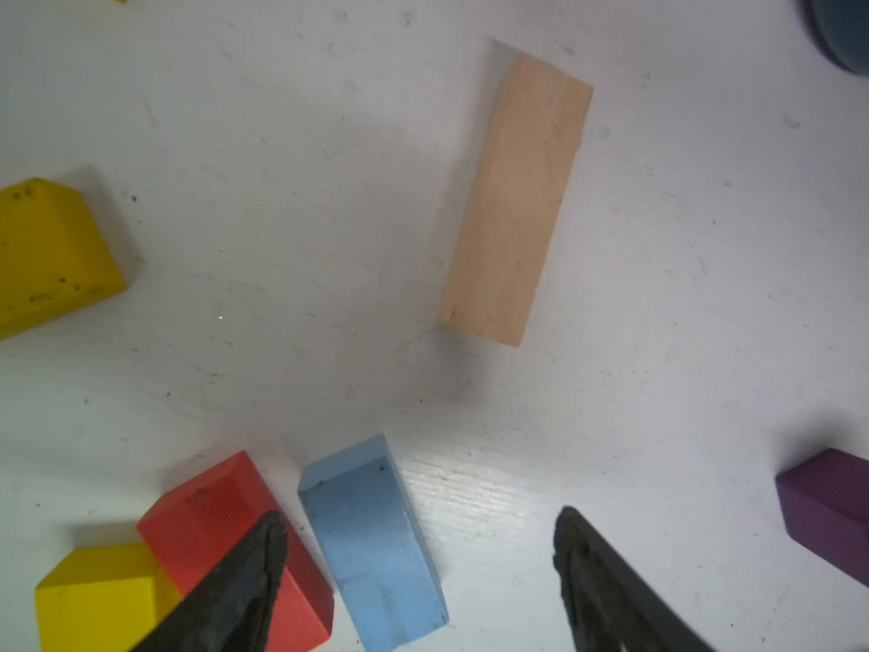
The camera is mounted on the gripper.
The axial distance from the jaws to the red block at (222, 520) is 0.3 in.
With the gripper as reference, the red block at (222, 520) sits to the left.
